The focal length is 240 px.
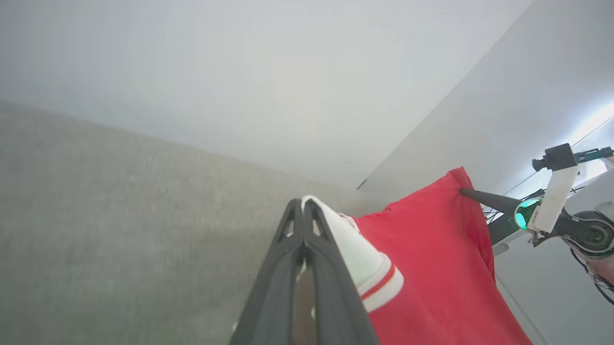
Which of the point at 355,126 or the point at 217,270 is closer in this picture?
the point at 217,270

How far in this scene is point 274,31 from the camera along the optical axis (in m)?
0.383

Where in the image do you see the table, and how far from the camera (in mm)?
[96, 216], 171 mm

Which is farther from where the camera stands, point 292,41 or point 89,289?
point 292,41

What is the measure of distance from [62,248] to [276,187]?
0.692 ft

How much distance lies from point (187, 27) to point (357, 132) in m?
0.405

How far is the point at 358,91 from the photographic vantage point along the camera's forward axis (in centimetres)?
50.6

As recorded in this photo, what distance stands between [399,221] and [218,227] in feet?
0.852

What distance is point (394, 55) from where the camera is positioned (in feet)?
1.553

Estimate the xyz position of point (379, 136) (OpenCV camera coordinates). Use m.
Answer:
(0.191, -0.072, 0.615)

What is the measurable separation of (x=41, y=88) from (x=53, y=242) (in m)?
0.303

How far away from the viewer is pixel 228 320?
16.6 cm

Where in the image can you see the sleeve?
[354, 249]

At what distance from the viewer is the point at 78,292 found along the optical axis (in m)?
0.134

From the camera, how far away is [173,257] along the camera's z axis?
0.179 meters

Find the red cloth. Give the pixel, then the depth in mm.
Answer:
(432, 249), 326 mm

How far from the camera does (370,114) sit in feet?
1.828

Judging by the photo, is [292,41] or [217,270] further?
[292,41]

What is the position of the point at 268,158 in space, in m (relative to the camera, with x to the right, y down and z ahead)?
(-0.086, -0.014, 0.556)

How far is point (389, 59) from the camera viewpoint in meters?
0.477
